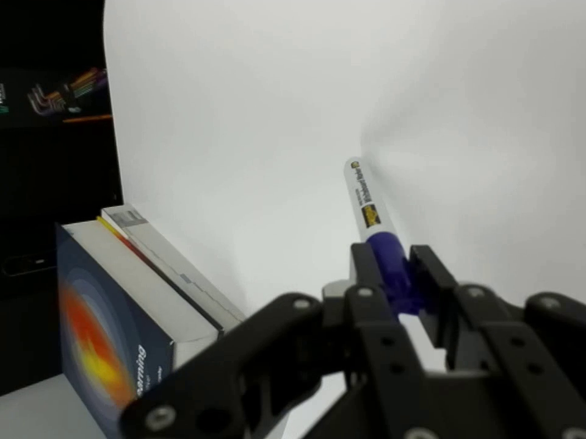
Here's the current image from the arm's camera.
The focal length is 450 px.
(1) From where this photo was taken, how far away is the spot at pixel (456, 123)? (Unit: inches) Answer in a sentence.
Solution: Along the camera's viewing axis, the spot at pixel (456, 123) is 9 in out.
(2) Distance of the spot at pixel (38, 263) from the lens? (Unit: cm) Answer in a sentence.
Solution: The spot at pixel (38, 263) is at a depth of 74 cm.
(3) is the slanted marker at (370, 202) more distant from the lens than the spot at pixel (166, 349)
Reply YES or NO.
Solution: NO
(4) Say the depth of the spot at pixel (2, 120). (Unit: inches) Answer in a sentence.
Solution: The estimated depth of the spot at pixel (2, 120) from the camera is 28 in.
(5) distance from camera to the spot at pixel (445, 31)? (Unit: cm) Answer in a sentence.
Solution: Seen from the camera, the spot at pixel (445, 31) lies at a depth of 23 cm.
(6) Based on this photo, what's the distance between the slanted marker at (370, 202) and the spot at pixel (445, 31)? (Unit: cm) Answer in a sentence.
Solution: The estimated distance from the spot at pixel (445, 31) to the slanted marker at (370, 202) is 10 cm.
